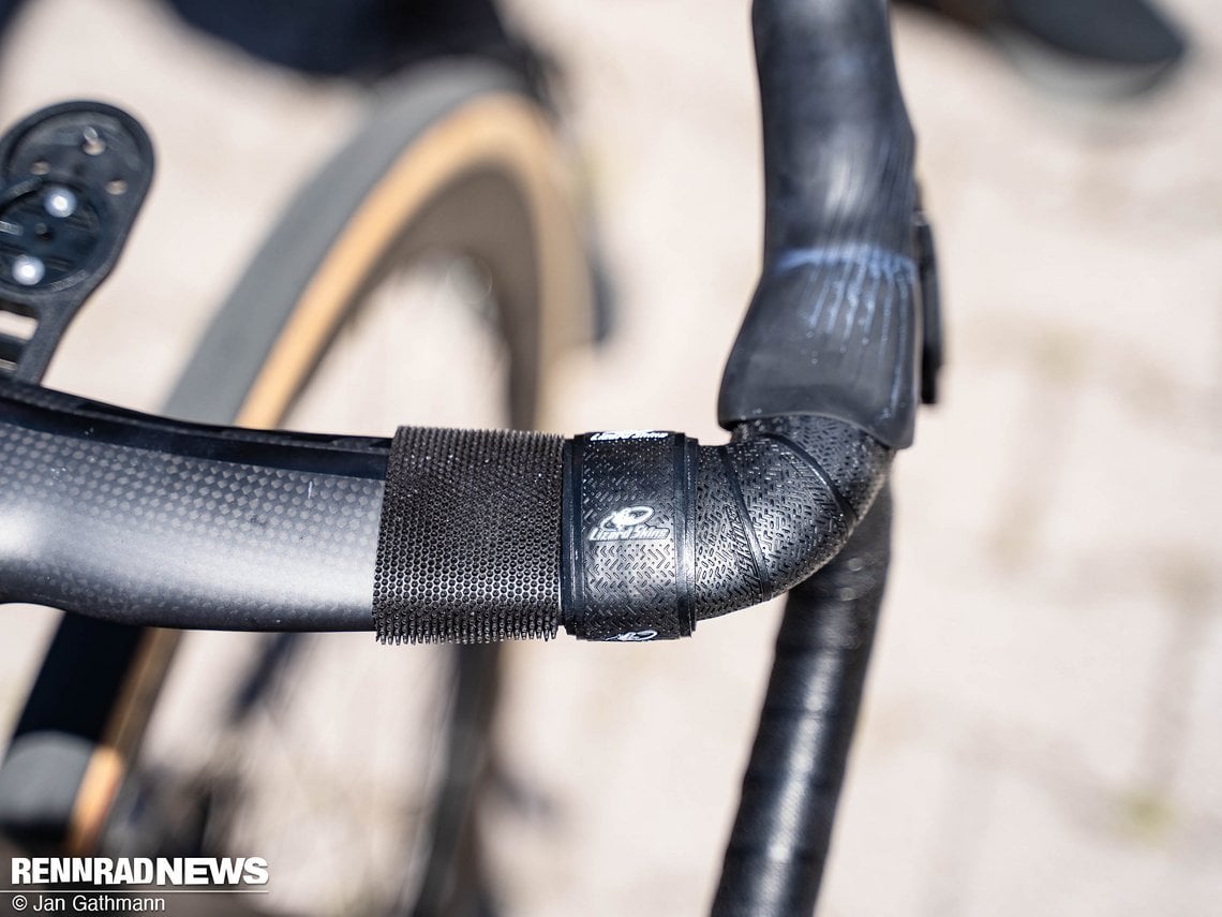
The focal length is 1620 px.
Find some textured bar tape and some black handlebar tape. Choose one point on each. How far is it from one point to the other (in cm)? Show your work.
Textured bar tape: pixel (470, 537), depth ≈ 33.5 cm
Black handlebar tape: pixel (706, 520), depth ≈ 34.1 cm
Gap in the image plane ≈ 4.9 cm
Depth gap = 34.1 - 33.5 = 0.6 cm
Total distance = √(gap in the image plane² + depth gap²) = √(4.9² + 0.6²) = 4.9 cm
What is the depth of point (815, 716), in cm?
41.3
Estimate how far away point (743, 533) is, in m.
0.343
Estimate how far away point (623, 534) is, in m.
0.336
